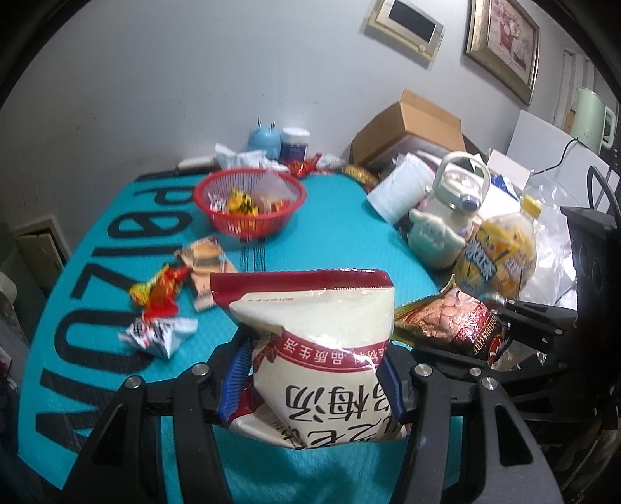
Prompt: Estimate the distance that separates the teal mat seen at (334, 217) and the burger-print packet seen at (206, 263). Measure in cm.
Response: Approx. 24.2 cm

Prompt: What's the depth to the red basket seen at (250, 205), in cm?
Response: Approx. 35.4 cm

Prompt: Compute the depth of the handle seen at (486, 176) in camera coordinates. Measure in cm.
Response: Approx. 28.2 cm

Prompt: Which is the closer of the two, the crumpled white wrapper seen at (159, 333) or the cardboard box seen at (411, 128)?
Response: The crumpled white wrapper

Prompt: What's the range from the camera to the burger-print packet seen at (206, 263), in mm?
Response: Approx. 272 mm

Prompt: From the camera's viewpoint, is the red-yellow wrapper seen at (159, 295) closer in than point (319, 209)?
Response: Yes

